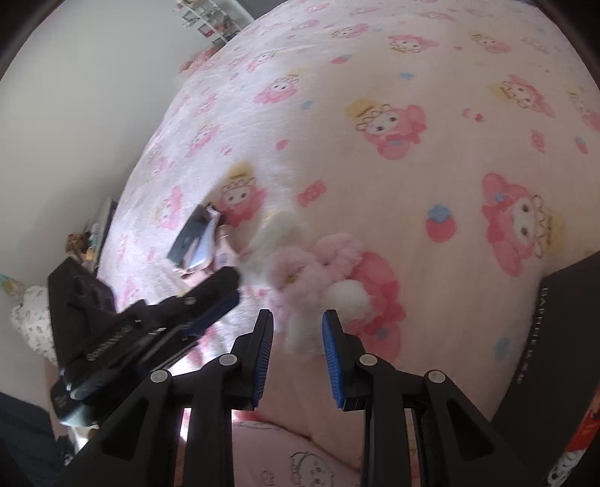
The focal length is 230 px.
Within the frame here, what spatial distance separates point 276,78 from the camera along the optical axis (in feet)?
1.072

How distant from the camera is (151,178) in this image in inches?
17.93

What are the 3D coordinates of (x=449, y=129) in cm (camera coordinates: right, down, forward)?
(15.6, -13.0, 17.2)

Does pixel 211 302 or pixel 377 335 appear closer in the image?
pixel 211 302

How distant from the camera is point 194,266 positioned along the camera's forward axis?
254 millimetres

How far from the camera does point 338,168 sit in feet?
0.733

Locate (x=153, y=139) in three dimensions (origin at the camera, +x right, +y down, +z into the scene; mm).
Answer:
(-478, -391, 592)

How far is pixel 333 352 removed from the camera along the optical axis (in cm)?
8.7

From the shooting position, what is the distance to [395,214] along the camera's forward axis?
18.4 centimetres

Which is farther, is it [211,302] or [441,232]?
[441,232]

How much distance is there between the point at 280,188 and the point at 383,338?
0.609 feet

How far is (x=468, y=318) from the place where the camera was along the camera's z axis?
0.438 ft

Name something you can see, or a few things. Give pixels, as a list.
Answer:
- white wall (75, 112)

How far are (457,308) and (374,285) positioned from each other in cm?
7.1

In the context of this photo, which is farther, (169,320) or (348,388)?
(169,320)

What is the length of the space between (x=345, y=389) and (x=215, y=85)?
0.673 meters

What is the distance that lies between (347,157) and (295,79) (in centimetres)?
21.2

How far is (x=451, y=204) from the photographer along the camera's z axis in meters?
0.161
